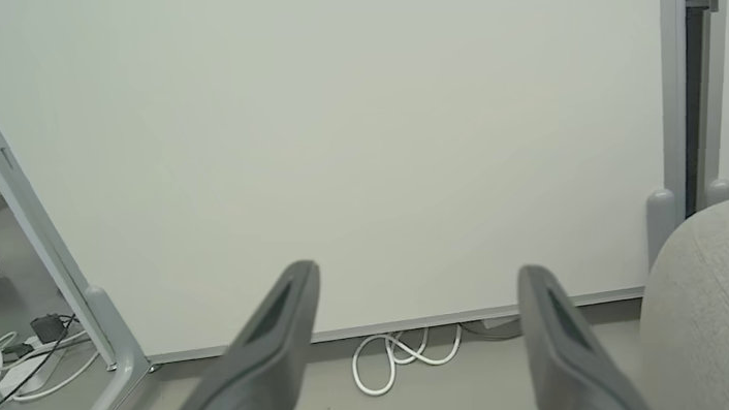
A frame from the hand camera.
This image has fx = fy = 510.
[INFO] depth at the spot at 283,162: 76.7 cm
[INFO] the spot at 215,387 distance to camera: 7.7 cm
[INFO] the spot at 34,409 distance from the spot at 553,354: 129.9 cm
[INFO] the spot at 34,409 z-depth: 107.9 cm
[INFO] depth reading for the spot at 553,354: 7.5 cm
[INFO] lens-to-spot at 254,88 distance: 72.9 cm
